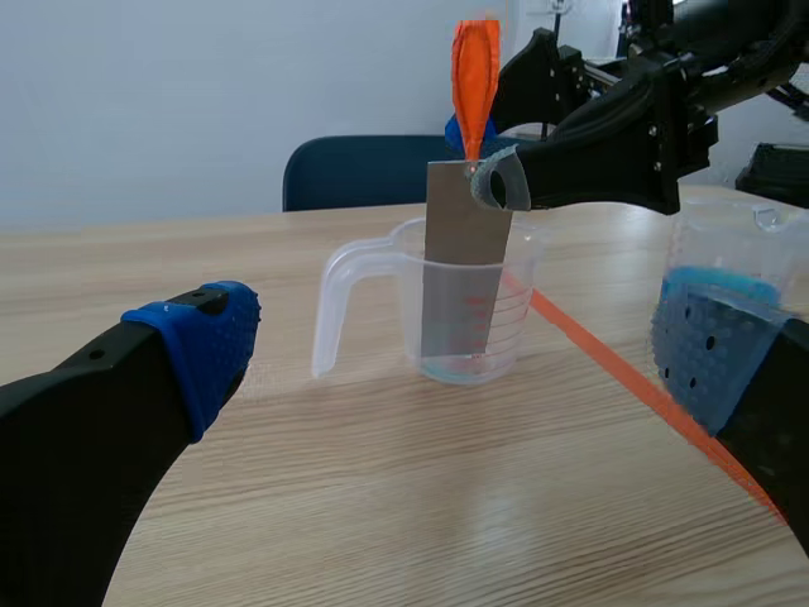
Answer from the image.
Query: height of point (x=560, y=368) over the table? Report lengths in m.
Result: 0.000
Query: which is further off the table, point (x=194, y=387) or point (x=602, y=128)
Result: point (x=602, y=128)
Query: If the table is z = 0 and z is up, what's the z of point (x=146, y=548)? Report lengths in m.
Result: 0.000
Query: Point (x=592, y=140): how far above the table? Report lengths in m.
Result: 0.156
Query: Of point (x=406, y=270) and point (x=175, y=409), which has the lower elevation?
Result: point (x=406, y=270)
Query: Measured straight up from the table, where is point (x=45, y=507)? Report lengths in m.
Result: 0.132
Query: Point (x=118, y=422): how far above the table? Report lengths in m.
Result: 0.134
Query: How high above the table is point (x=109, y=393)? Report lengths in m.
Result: 0.139
